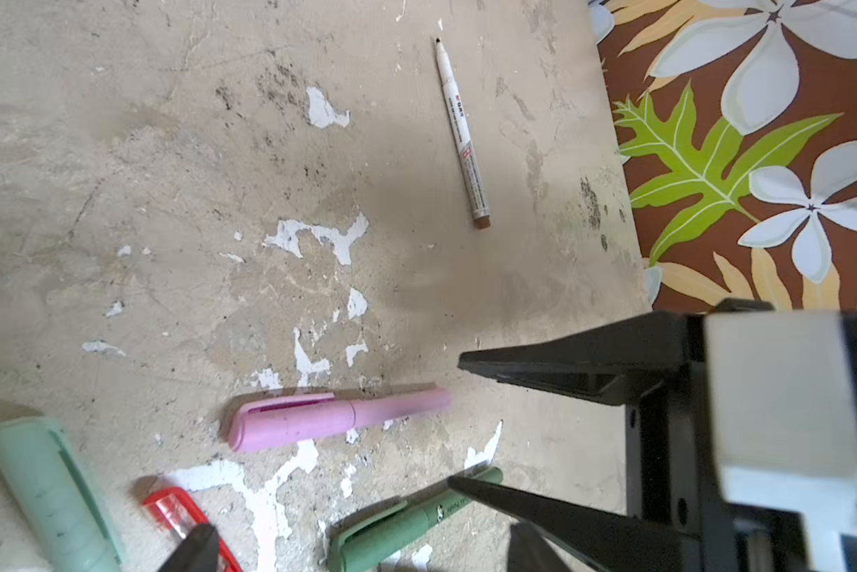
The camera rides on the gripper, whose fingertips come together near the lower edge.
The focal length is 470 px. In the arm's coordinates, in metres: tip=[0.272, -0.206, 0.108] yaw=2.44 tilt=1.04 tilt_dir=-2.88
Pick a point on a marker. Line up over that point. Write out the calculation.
Marker: at (443, 57)
Where the gripper would land: (178, 514)
Gap right in the picture ≈ 0.156 m
Gap up in the picture ≈ 0.268 m
Picture right, in the arm's axes = (cos(yaw), sin(yaw)) = (cos(2.44), sin(2.44)) = (-0.764, 0.645)
Picture up, in the arm's axes = (-sin(yaw), cos(yaw)) = (-0.645, -0.764)
Move = gap right × picture right + gap up × picture up = 0.156 × (-0.764, 0.645) + 0.268 × (-0.645, -0.764) = (-0.292, -0.104) m
Target = tip + move = (0.272, -0.206) + (-0.292, -0.104) = (-0.020, -0.310) m
Distance to move = √((-0.292)² + (-0.104)²) = 0.310 m
Lined up already (within 0.02 m)? 0.310 ≥ 0.02, so no
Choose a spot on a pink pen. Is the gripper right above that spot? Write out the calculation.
Pink pen: at (277, 421)
Where the gripper would land: (178, 514)
Gap right in the picture ≈ 0.034 m
Gap up in the picture ≈ 0.028 m
Picture right, in the arm's axes = (cos(yaw), sin(yaw)) = (cos(2.44), sin(2.44)) = (-0.764, 0.645)
Picture up, in the arm's axes = (-sin(yaw), cos(yaw)) = (-0.645, -0.764)
Move = gap right × picture right + gap up × picture up = 0.034 × (-0.764, 0.645) + 0.028 × (-0.645, -0.764) = (-0.044, 0.001) m
Target = tip + move = (0.272, -0.206) + (-0.044, 0.001) = (0.228, -0.205) m
Distance to move = √((-0.044)² + 0.001²) = 0.044 m
Lined up (within 0.02 m)? 0.044 ≥ 0.02, so no
